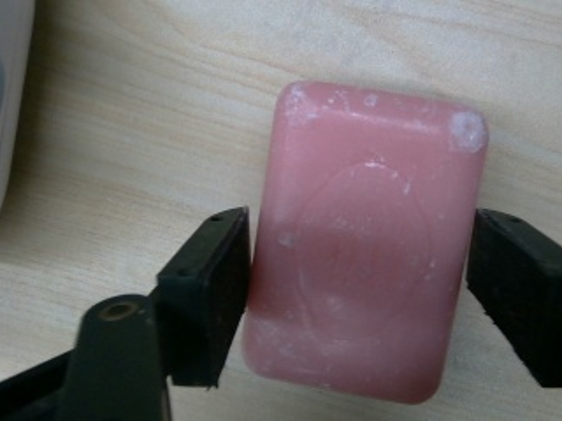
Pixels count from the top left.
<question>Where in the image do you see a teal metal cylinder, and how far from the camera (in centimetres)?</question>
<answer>Not found</answer>
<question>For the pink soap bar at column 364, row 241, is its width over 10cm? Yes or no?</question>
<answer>No</answer>
